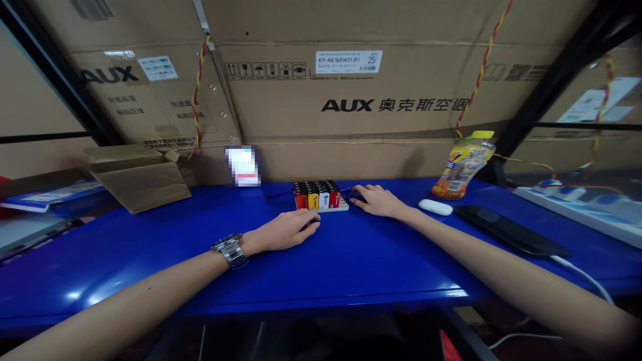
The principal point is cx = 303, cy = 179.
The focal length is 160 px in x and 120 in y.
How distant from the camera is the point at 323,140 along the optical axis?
0.460 meters

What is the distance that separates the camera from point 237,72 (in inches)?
14.11

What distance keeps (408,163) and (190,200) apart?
69.6 centimetres

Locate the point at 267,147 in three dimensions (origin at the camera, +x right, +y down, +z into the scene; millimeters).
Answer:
(-111, -128, 474)

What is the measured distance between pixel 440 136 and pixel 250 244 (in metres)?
0.621

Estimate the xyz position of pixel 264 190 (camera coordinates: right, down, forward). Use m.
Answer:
(-0.131, 0.051, 0.513)

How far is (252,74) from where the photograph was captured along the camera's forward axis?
36.1 cm

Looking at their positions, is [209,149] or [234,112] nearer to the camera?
[234,112]

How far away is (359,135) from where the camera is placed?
45.5 centimetres

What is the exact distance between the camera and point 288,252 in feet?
0.817

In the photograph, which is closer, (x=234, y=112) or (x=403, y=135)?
(x=234, y=112)

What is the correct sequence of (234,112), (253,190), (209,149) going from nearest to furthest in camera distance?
(234,112) < (209,149) < (253,190)

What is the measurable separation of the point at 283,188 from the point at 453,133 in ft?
1.839

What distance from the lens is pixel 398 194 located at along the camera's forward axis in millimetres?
439

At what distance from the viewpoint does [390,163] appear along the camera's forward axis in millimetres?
515

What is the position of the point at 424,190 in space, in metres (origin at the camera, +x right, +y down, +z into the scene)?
(0.356, 0.046, 0.458)

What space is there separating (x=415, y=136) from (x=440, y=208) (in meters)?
0.282

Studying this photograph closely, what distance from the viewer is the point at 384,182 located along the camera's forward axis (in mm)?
531

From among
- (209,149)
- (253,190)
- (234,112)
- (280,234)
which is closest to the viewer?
(280,234)

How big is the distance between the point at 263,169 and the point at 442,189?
513 millimetres

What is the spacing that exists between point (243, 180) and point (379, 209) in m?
0.418

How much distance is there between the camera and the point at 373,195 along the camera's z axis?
34.2 centimetres

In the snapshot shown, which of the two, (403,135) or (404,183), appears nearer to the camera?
(403,135)
